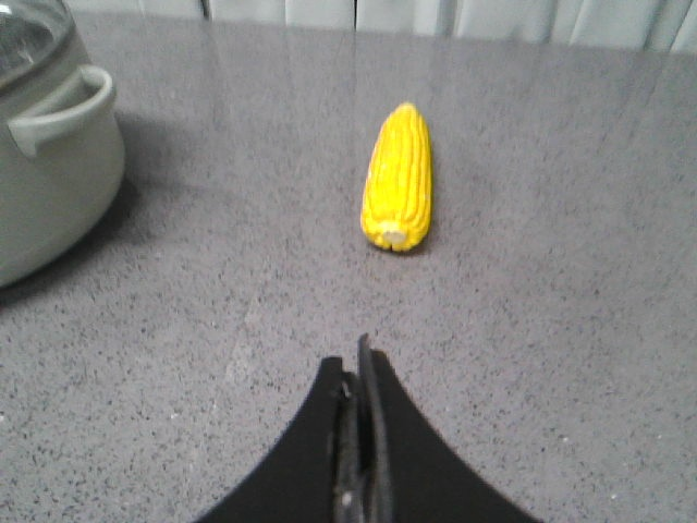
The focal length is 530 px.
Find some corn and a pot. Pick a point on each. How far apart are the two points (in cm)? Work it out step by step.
Corn: at (395, 215), depth ≈ 38.0 cm
Pot: at (61, 144), depth ≈ 33.7 cm
Gap across the image ≈ 21.7 cm
Depth gap = 38.0 − 33.7 = 4.3 cm
Total distance = √(gap across the image² + depth gap²) = √(21.7² + 4.3²) = 22.1 cm
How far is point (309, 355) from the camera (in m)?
0.34
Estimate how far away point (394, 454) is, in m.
0.08
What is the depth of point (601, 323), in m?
0.36
